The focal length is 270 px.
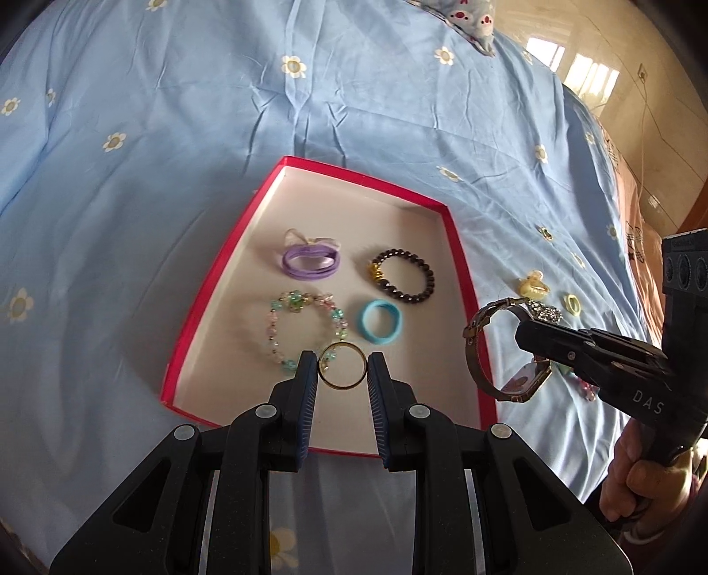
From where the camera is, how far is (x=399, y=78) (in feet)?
1.296

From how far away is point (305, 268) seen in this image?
0.743 feet

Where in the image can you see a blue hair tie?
[380, 327]

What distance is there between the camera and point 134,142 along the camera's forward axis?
0.295 m

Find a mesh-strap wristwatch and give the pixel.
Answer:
(479,354)

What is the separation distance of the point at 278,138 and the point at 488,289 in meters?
0.362

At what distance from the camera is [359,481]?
13.9 centimetres

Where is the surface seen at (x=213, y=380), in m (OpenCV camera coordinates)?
(-0.081, 0.057, 0.153)

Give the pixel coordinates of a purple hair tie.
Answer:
(309, 261)

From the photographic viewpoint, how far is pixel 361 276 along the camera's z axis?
24.0 cm

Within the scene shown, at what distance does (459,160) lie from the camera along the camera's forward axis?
0.440 m

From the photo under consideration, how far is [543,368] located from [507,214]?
13.94 inches

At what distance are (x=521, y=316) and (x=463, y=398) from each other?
0.085 meters

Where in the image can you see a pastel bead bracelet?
(283,327)

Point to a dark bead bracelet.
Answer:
(405, 276)

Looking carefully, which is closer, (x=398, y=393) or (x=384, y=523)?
(x=398, y=393)

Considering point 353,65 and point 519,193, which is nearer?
point 353,65

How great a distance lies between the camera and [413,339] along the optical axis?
8.35 inches

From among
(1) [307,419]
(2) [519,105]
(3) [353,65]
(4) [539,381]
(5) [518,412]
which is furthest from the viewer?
(2) [519,105]

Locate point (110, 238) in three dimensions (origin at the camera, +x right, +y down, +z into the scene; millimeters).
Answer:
(-237, -54, 203)

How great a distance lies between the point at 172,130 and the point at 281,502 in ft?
1.609

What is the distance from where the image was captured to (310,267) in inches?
8.99

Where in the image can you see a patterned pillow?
[471,19]
